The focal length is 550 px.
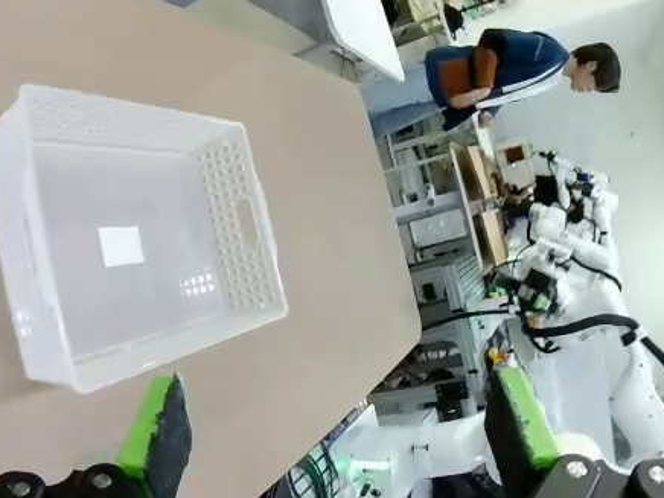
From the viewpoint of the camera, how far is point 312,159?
0.872 m

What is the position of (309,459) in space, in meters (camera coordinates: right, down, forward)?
(-0.038, 0.370, 0.925)

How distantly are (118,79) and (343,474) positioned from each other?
2.672 ft

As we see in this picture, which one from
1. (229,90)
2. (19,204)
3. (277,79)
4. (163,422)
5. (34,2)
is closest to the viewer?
(163,422)

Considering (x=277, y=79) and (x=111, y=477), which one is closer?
(x=111, y=477)

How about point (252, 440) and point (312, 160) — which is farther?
point (312, 160)

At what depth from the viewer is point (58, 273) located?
405mm

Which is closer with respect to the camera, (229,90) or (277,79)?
(229,90)

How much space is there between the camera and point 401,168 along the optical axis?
11.589 ft

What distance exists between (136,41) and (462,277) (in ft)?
7.321

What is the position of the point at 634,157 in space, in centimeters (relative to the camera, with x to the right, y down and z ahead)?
(252.2, -72.8, 408.3)

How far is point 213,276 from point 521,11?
4.104 m

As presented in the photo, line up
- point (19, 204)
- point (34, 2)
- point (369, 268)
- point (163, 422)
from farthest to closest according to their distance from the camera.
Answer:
1. point (369, 268)
2. point (34, 2)
3. point (19, 204)
4. point (163, 422)

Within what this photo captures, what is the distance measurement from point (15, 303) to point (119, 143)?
0.197m

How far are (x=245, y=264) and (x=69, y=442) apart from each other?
271mm

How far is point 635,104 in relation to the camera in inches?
157.42

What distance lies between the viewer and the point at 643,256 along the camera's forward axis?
4.187 meters

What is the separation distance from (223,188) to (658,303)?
4.693m

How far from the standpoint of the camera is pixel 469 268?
2.621 m

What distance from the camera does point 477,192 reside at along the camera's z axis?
231.2 centimetres

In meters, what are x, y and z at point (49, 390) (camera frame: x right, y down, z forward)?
(-0.211, 0.109, 0.370)

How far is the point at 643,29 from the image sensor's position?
3.677 meters

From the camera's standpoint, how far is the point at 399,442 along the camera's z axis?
1.047 metres
